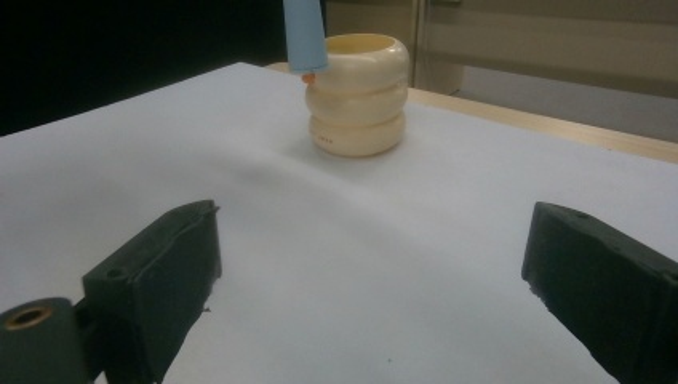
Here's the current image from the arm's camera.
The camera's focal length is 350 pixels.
> Taking image rows numbered from the top, is the row of the cup minus the row of the blue handle positive or negative?
positive
> Suppose the wrist-camera picture is spun 180 degrees. Of the blue handle or the cup, which ends up closer to the image's top?
the cup
